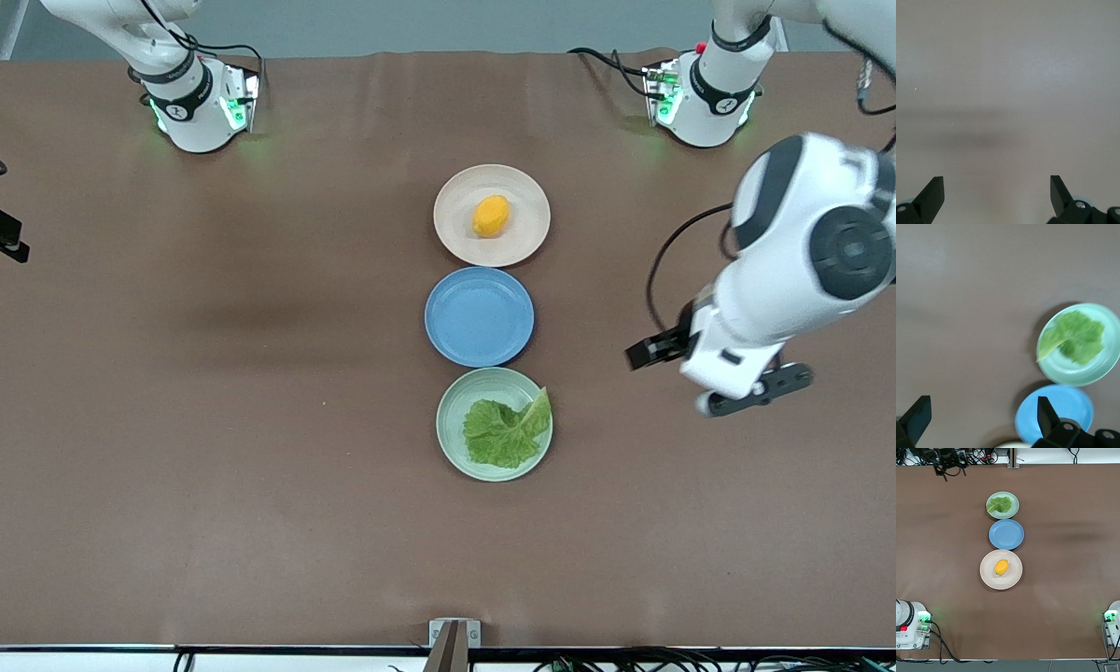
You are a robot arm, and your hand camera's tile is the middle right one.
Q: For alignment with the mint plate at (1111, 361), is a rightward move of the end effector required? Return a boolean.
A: true
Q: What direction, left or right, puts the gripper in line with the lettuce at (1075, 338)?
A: right
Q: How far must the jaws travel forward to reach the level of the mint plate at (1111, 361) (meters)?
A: roughly 0.268 meters
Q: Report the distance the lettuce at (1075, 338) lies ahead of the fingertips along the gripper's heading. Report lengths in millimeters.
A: roughly 248 millimeters
